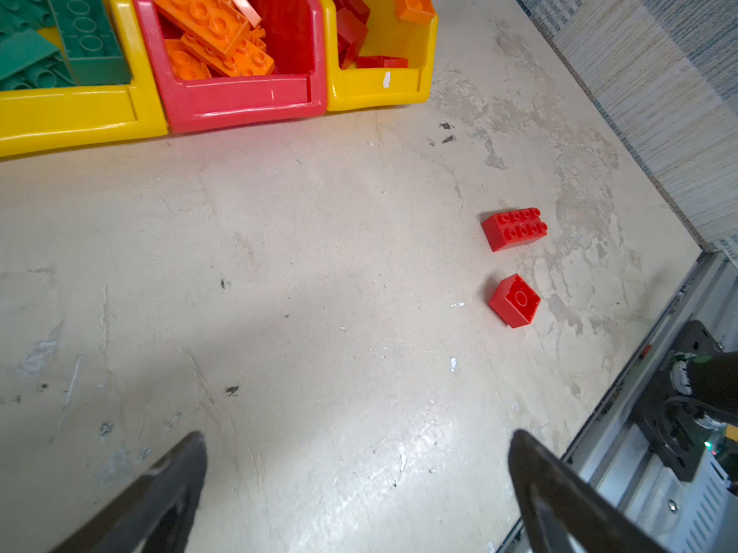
- Is distance camera to pixel (256, 353) smaller than 40 centimetres? (Y/N)
= Y
- How much distance separates the camera from pixel (22, 526), in centimeters? Just the number.
= 14.1
- Does the gap between the lens and pixel (416, 161) exceed 71 centimetres? (Y/N)
= N
- How far does the camera sit from pixel (368, 464), in centimeters? Just the number.
= 20.9
